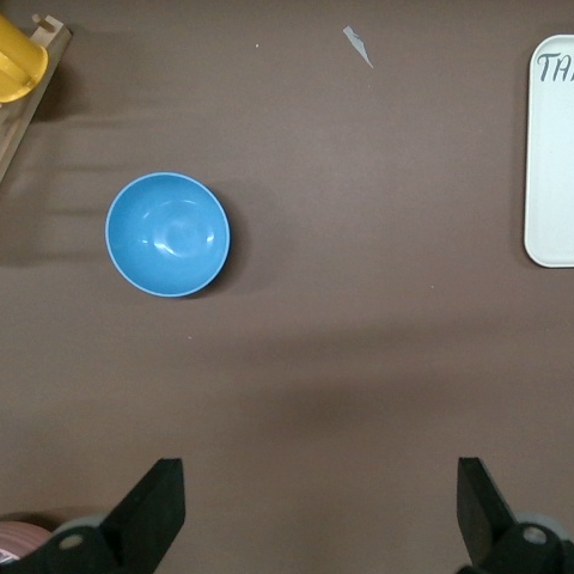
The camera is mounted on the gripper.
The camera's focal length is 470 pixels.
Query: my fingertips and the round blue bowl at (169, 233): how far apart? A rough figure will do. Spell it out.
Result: Forty-four centimetres.
